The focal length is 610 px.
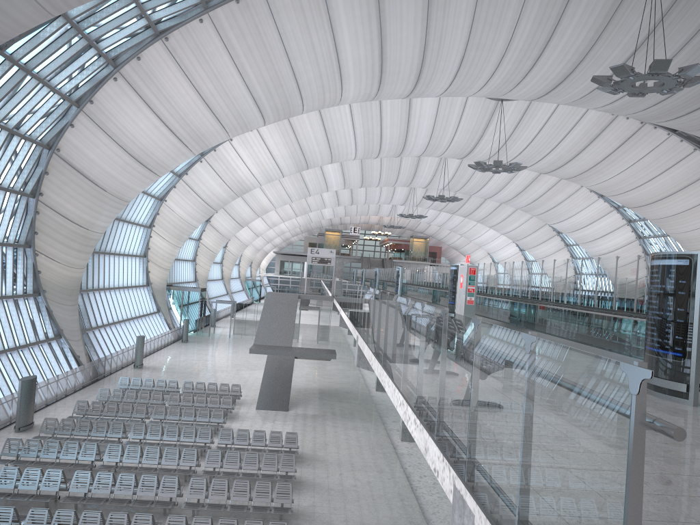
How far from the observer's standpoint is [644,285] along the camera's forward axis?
44.0 ft

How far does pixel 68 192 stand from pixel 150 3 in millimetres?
10154

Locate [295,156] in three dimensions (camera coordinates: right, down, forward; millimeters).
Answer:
(-4186, -8188, 46697)

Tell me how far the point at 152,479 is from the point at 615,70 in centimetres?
2030

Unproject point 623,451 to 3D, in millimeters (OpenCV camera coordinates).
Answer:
(896, 620, 1989)

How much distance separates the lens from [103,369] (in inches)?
1244

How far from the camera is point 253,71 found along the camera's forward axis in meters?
27.0

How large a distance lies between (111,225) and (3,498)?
25109mm

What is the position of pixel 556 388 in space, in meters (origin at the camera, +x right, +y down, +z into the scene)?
(0.87, 0.53, 2.56)

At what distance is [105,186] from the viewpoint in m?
28.8

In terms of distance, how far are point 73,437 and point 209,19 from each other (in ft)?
53.8

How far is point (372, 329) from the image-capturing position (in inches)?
414

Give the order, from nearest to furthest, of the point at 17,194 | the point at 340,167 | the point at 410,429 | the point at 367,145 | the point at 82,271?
the point at 410,429 → the point at 17,194 → the point at 82,271 → the point at 367,145 → the point at 340,167

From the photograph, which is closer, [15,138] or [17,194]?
[15,138]

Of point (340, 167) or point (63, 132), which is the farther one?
point (340, 167)

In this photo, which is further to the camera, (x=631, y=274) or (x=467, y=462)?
(x=631, y=274)

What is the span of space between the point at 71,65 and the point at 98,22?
253 cm

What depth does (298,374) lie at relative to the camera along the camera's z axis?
3666 centimetres

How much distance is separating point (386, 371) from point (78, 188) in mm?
24080

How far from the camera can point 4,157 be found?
2333cm

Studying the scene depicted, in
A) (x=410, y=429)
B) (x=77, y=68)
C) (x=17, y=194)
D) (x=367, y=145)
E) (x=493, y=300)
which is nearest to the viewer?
(x=410, y=429)

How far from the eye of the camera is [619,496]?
78.3 inches

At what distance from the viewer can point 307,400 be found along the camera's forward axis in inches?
1155
